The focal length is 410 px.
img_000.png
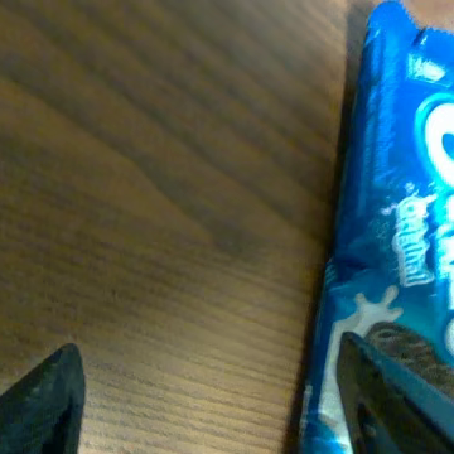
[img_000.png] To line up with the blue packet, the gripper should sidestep right.
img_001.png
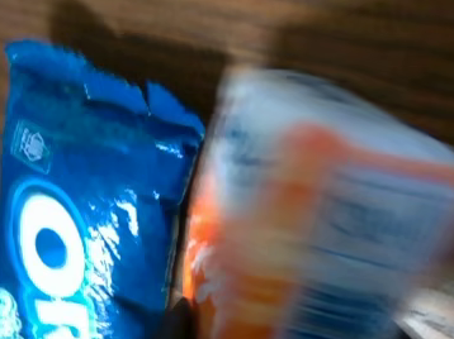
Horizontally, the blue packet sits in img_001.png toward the left.
